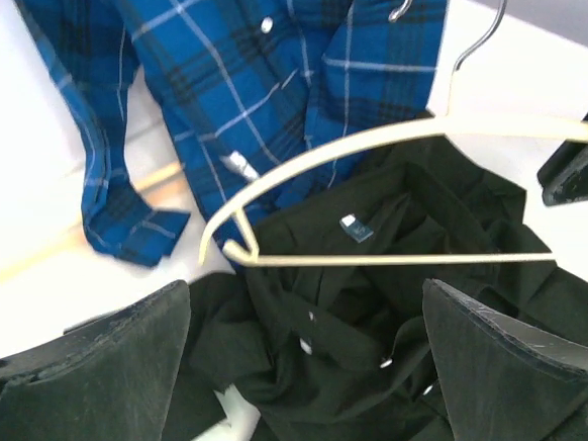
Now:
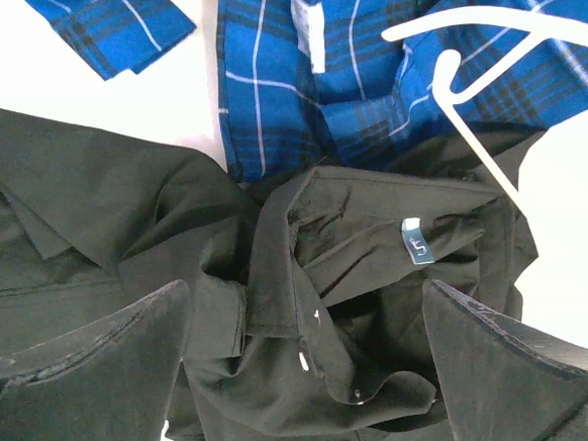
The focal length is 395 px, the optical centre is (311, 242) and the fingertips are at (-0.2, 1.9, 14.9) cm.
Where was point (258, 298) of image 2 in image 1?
[266, 324]
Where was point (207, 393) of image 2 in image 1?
[267, 408]
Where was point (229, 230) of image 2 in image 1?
[239, 297]
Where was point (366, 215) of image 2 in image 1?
[311, 234]
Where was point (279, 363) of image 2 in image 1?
[308, 364]
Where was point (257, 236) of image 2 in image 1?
[249, 288]
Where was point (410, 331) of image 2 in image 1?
[406, 294]
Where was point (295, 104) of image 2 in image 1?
[262, 212]
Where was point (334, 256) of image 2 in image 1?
[307, 271]
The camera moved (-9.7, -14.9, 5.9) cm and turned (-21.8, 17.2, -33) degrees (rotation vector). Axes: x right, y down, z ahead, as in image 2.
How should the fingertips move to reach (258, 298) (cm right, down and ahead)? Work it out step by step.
Match in image 1: (266, 324)
Lens distortion: small
With the camera's turn undone = (266, 324) rotated by (21.8, -17.2, 33) degrees = (145, 101)
Shift in y = 101 − 298 = -197 px
Pixels from centre = 101 − 242 = -141 px
Depth = (focal length × move down − pixels from centre × move ahead) / shift = (395 × (-14.9) − (-141) × 5.9) / (-197) = (-5885.5 − (-831.9)) / (-197) = -5053.6 / (-197) = 25.7 cm
Right of the camera = (x − centre x) × depth / focal length = (258 − 311) × 25.7 / 395 = -3.4 cm
Down from the camera = (y − centre y) × depth / focal length = (298 − 242) × 25.7 / 395 = 3.6 cm
Offset = (right, down, depth) − fingertips = (-3.4, 3.6, 25.7) − (-0.2, 1.9, 14.9) = (-3.2, 1.7, 10.8) cm
Would the fingertips close on that exact spot? no
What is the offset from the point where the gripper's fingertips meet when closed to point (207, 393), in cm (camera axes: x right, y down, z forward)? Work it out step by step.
Match in image 1: (267, 408)
Lens distortion: small
With the camera's turn undone = (267, 408) rotated by (21.8, -17.2, 33) degrees = (105, 178)
Shift in y = 178 − 393 = -215 px
Pixels from centre = 178 − 242 = -64 px
Depth = (focal length × move down − pixels from centre × move ahead) / shift = (395 × (-14.9) − (-64) × 5.9) / (-215) = (-5885.5 − (-377.6)) / (-215) = -5507.9 / (-215) = 25.6 cm
Right of the camera = (x − centre x) × depth / focal length = (207 − 311) × 25.6 / 395 = -6.7 cm
Down from the camera = (y − centre y) × depth / focal length = (393 − 242) × 25.6 / 395 = 9.8 cm
Offset = (right, down, depth) − fingertips = (-6.7, 9.8, 25.6) − (-0.2, 1.9, 14.9) = (-6.5, 7.9, 10.7) cm
Would the fingertips close on that exact spot? no
